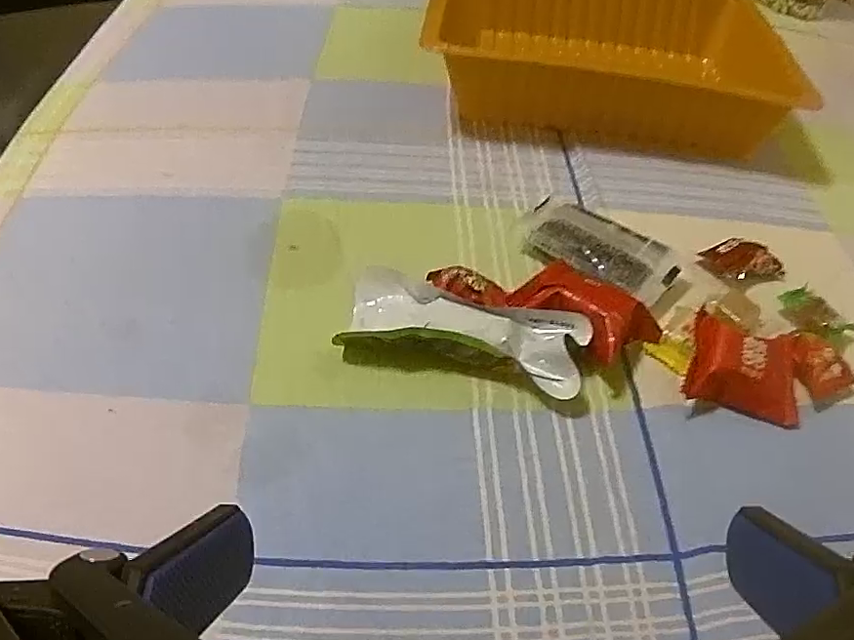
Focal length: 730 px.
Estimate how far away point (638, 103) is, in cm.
46.0
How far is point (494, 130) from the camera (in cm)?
48.4
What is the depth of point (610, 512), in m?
0.291
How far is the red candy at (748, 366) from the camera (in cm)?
34.1
